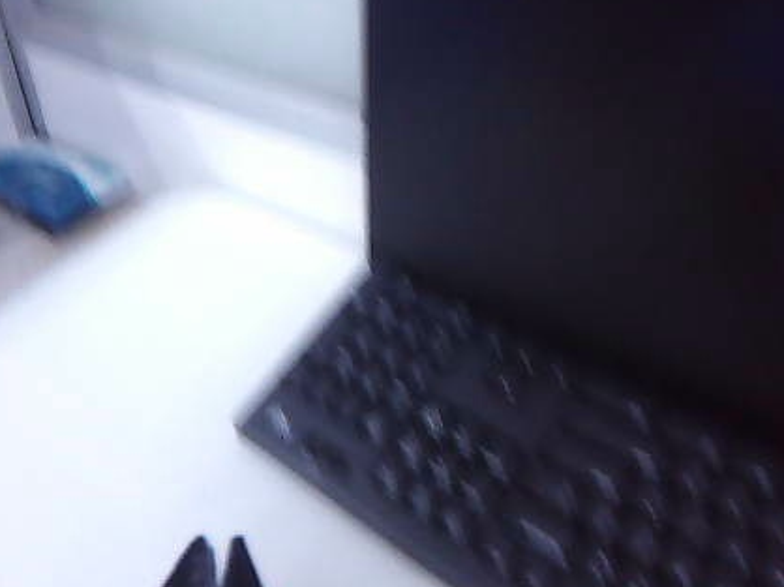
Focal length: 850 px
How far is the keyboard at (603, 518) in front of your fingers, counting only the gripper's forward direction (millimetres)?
204
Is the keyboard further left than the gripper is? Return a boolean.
False
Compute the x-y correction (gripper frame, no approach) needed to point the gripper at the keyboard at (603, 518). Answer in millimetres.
right: 143 / down: 246
